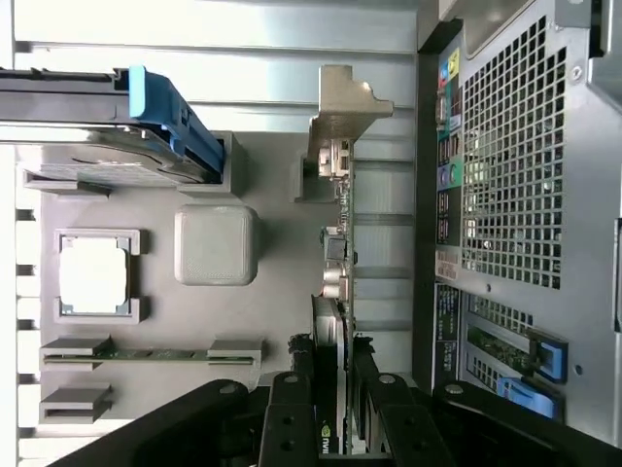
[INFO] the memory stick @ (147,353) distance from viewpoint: 26cm
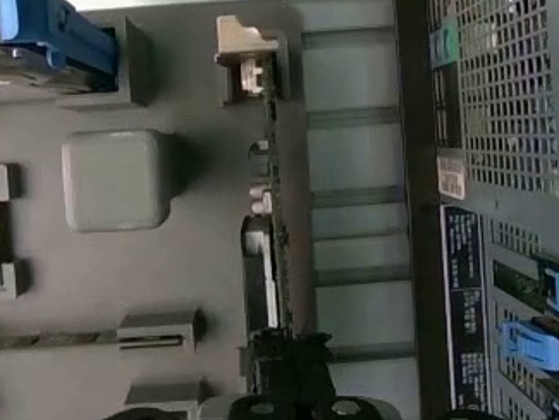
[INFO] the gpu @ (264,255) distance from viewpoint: 26cm
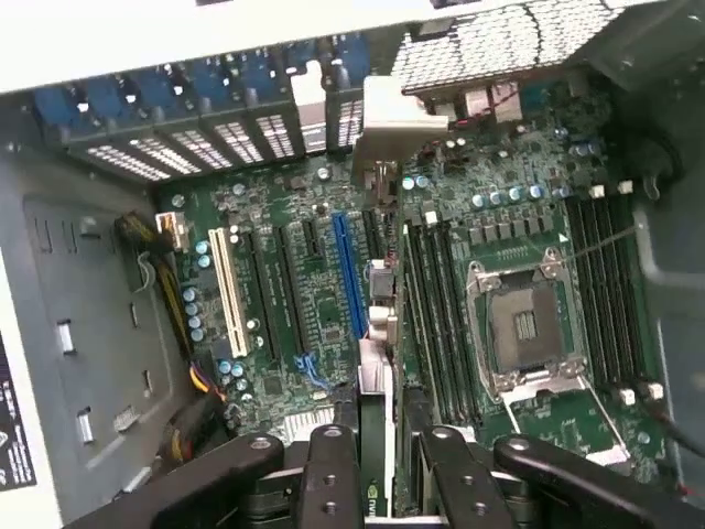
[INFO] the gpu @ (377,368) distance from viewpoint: 15cm
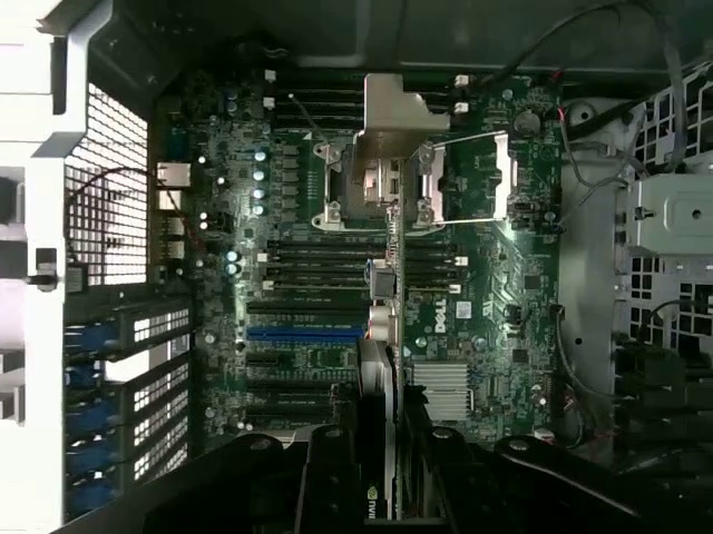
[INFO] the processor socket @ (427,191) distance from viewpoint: 33cm
